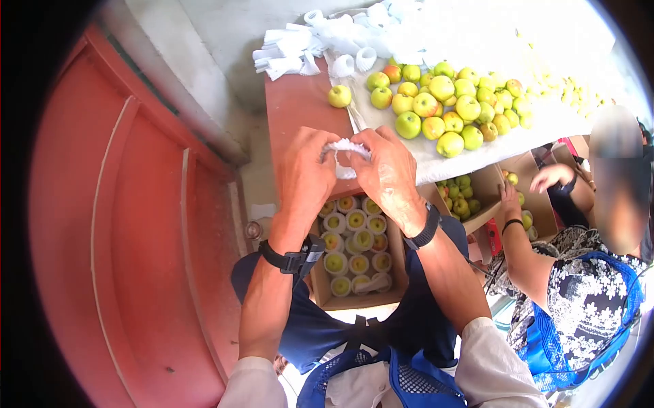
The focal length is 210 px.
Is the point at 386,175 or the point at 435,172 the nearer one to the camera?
the point at 386,175

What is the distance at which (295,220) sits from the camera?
27.3 centimetres

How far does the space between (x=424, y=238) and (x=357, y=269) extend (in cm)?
52.4

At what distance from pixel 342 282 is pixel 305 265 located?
1.448 feet

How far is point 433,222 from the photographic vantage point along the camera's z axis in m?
0.272

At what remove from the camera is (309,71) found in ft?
1.899

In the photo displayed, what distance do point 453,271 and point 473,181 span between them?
0.642 m

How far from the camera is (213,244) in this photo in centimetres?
60.5

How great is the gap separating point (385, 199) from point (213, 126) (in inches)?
29.60

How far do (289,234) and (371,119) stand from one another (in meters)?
0.385

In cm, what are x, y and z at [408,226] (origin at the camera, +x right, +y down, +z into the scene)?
(8.3, 2.1, 27.3)

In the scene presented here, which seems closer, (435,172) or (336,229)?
(435,172)

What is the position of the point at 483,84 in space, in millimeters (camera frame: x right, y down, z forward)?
(413, -386, 445)

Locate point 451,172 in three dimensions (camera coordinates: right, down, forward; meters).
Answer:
(0.255, -0.095, 0.459)

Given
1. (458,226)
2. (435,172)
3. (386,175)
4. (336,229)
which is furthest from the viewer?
(336,229)

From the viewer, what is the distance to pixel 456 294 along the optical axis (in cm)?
27.3

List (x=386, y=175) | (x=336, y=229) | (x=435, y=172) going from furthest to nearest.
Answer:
1. (x=336, y=229)
2. (x=435, y=172)
3. (x=386, y=175)

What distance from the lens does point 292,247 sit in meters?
0.278

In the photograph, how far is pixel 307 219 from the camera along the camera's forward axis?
27.7cm

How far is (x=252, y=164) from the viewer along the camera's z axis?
1008mm

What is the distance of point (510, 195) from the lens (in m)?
0.567

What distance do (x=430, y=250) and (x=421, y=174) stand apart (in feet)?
0.734
